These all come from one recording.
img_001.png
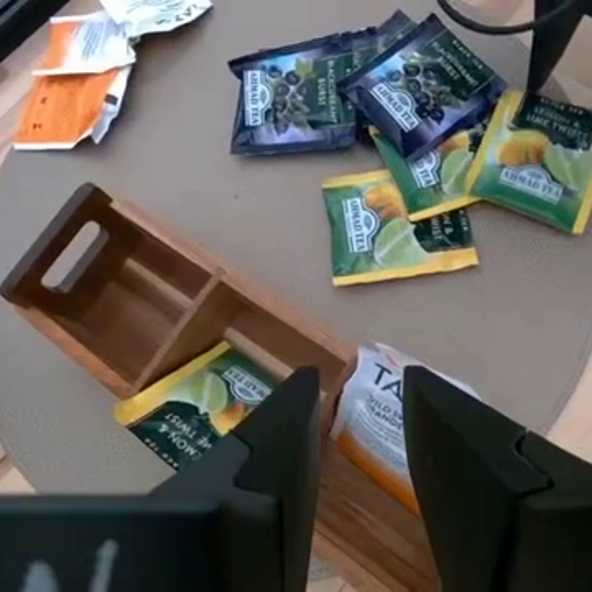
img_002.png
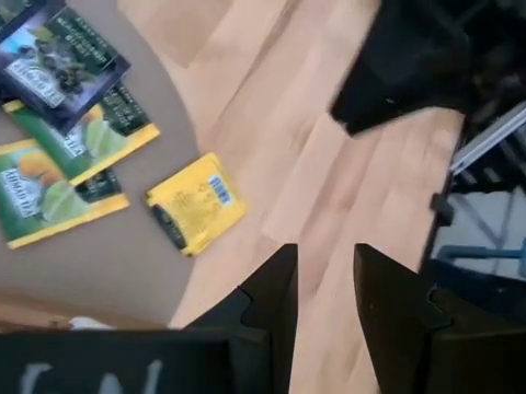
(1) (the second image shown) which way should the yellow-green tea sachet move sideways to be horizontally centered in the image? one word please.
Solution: right
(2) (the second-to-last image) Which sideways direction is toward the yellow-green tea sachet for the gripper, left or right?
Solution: right
